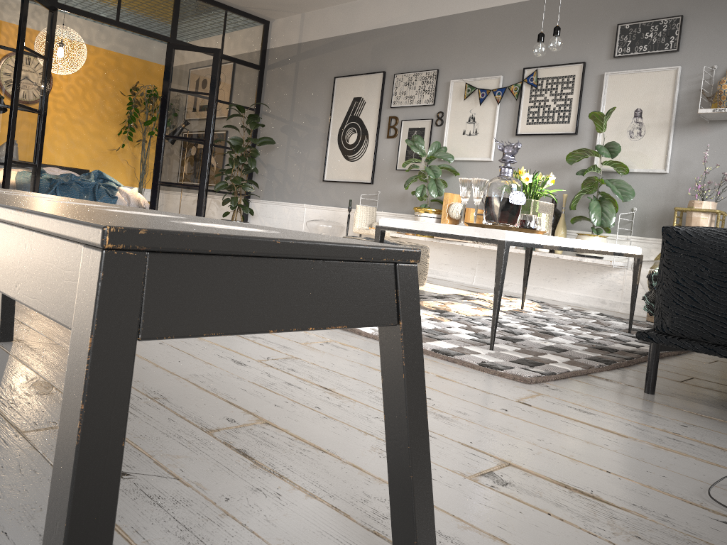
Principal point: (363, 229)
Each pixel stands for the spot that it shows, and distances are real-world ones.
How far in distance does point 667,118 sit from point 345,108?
3582mm

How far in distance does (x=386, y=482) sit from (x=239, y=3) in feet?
24.9

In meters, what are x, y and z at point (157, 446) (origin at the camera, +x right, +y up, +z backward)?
(-0.40, -0.42, -1.22)

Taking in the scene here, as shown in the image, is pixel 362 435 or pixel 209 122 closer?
pixel 362 435

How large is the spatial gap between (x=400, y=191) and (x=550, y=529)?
561 centimetres

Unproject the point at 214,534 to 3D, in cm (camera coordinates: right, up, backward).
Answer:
(-22, -45, -92)

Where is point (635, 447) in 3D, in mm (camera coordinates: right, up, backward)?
(680, -544, -1569)

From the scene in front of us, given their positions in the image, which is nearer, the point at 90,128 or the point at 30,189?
the point at 30,189

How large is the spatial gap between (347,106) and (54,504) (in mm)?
6930

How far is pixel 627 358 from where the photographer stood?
271 cm

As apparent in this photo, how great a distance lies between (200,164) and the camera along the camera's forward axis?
7.49 metres

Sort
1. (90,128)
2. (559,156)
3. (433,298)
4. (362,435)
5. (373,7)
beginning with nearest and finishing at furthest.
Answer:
(362,435) → (433,298) → (559,156) → (373,7) → (90,128)

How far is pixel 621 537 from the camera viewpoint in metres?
1.06

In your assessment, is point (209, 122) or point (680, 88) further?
point (209, 122)

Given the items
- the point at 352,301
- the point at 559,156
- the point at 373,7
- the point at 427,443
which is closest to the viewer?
the point at 352,301

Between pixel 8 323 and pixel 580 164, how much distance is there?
4470mm

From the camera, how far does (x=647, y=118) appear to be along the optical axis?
483 centimetres

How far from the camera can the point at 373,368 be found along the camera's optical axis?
6.81 ft

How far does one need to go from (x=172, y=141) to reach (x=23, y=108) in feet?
5.62

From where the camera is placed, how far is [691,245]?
202 cm

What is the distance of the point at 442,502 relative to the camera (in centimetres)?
112

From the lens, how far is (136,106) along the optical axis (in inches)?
388

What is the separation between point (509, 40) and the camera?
578cm
